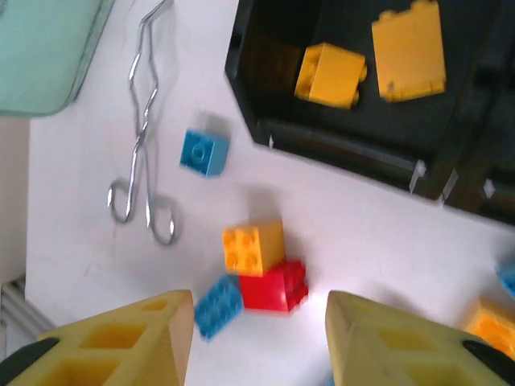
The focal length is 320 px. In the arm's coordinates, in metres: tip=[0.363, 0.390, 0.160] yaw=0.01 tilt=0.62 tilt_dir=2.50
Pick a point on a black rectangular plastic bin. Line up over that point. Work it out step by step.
Black rectangular plastic bin: pixel (322, 141)
Spot straight below the gripper: (363, 222)
Error right in the image ≈ -0.016 m
Error up in the image ≈ 0.054 m
Image right, in the arm's axes = (cos(yaw), sin(yaw)) = (cos(0.01), sin(0.01)) = (1.000, 0.010)
Image up, in the arm's axes = (-sin(yaw), cos(yaw)) = (-0.010, 1.000)
Move = error right × image right + error up × image up = -0.016 × (1.000, 0.010) + 0.054 × (-0.010, 1.000) = (-0.017, 0.054) m
Target = tip + move = (0.363, 0.390) + (-0.017, 0.054) = (0.346, 0.444) m
Distance to move = √((-0.017)² + 0.054²) = 0.057 m
Already lined up (within 0.02 m)? 0.057 ≥ 0.02, so no
